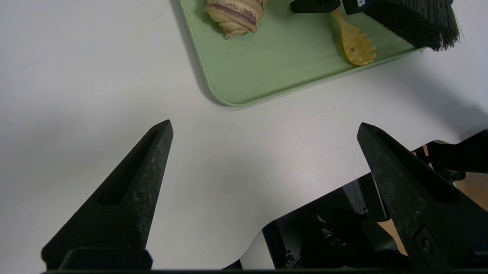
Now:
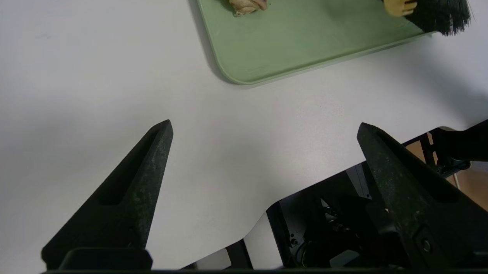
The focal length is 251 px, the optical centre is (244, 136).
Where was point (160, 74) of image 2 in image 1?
[150, 99]
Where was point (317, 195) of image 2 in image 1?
[312, 212]
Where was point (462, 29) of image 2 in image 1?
[452, 45]
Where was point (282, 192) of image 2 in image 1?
[277, 211]
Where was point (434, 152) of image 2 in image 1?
[430, 163]
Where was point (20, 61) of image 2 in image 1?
[9, 90]
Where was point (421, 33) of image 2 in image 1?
[412, 49]
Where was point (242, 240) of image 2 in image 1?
[238, 261]
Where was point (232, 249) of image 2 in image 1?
[228, 267]
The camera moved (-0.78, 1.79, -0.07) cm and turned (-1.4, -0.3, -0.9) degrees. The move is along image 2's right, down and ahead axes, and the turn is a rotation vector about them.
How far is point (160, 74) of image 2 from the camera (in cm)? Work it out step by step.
Same point in image 1: (150, 99)
Lens distortion: small
Corrected for the turn = (150, 99) rotated by (1.4, 0.3, 0.9) degrees = (152, 91)
Shift in y = 91 − 74 = 17 px
Pixels from centre = 91 − 136 = -45 px
Depth = (focal length × move down − pixels from centre × move ahead) ÷ shift = (251 × 1.79 − (-45) × (-0.07)) ÷ 17 = (449.29 − 3.15) ÷ 17 = 446.14 ÷ 17 = 26.2 cm
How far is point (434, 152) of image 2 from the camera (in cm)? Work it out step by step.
Same point in image 1: (430, 163)
Lens distortion: small
Corrected for the turn = (430, 163) rotated by (1.4, 0.3, 0.9) degrees = (431, 160)
Shift in y = 160 − 152 = 8 px, too small to triangulate
Depth by eye ≈ 53.9 cm
